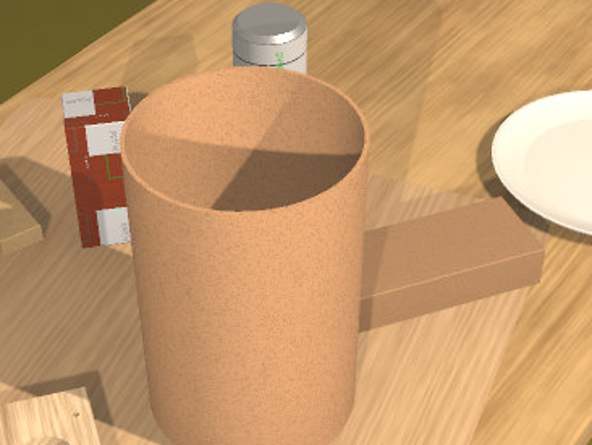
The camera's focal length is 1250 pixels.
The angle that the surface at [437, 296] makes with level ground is 90 degrees.
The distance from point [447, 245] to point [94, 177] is 25 centimetres.
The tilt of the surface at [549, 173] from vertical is 90 degrees.
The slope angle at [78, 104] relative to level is 0 degrees.
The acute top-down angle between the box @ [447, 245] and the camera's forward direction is 68 degrees.
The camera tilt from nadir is 50 degrees.
